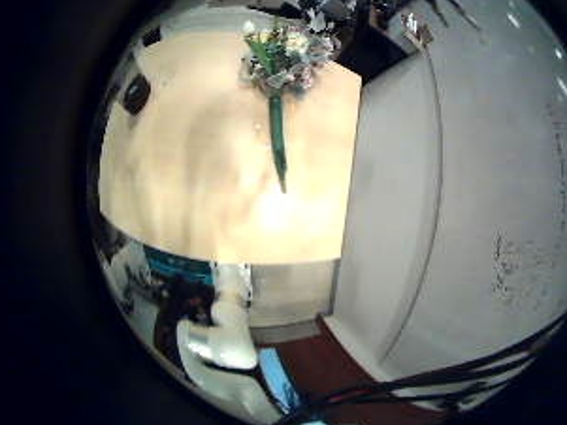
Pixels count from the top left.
Operator: Estimate how far from the lens the surface at (307,123) is. Answer in a sentence.
Robot: The surface at (307,123) appears at a camera distance of 384 mm.
Operator: Estimate how far from the lens the bouquet located at (277,81) is. Answer in a sentence.
Robot: The bouquet located at (277,81) appears at a camera distance of 260 mm.
Operator: Estimate how far from the lens the surface at (332,301) is. Answer in a sentence.
Robot: The surface at (332,301) appears at a camera distance of 1341 mm.
Operator: Estimate how far from the lens the surface at (334,113) is. Answer in a sentence.
Robot: The surface at (334,113) appears at a camera distance of 384 mm.
Operator: Estimate how far from the lens the surface at (405,284) is. Answer in a sentence.
Robot: The surface at (405,284) appears at a camera distance of 563 mm.
Operator: Estimate how far from the lens the surface at (213,192) is. Answer in a sentence.
Robot: The surface at (213,192) appears at a camera distance of 398 mm.
Operator: Is the separation between the surface at (381,185) and the camera under 600 mm? True or false?
Robot: False.
Operator: Estimate how far from the lens the surface at (422,62) is. Answer in a sentence.
Robot: The surface at (422,62) is at a depth of 242 mm.
